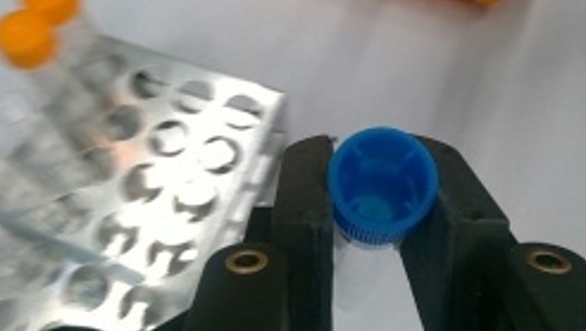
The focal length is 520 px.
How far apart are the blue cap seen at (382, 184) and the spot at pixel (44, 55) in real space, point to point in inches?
6.1 inches.

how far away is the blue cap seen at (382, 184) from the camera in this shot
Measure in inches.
3.8 inches.

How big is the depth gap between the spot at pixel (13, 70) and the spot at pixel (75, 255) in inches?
5.0 inches.

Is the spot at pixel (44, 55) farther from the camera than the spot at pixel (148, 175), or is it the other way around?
The spot at pixel (148, 175).

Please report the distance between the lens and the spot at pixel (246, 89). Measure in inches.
9.6 inches.

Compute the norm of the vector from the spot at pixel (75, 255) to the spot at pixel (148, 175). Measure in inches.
1.7 inches.

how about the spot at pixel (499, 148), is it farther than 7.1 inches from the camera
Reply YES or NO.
YES.

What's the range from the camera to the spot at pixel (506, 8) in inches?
13.8 inches.

